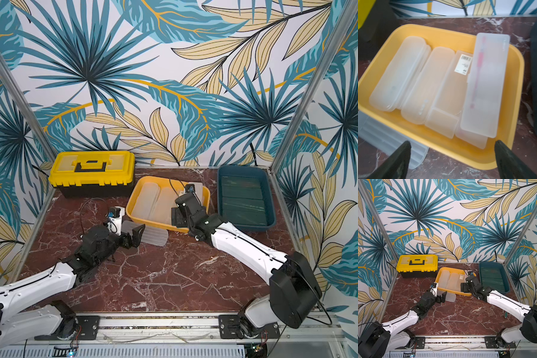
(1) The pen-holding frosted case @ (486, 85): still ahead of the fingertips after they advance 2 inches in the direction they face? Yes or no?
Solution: Yes
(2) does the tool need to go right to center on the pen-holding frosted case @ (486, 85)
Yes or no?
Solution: Yes
